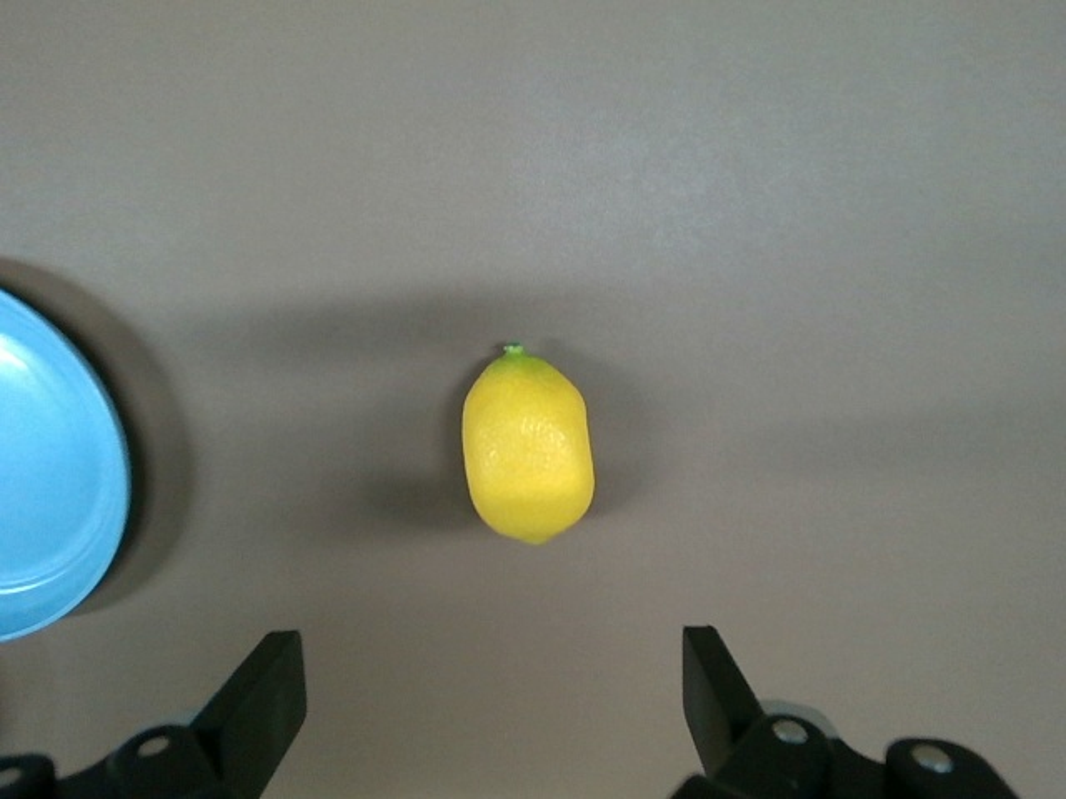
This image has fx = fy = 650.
the yellow lemon length estimate	93 millimeters
farther from camera (the yellow lemon vs the blue plate)	the blue plate
width across the yellow lemon	58 millimeters
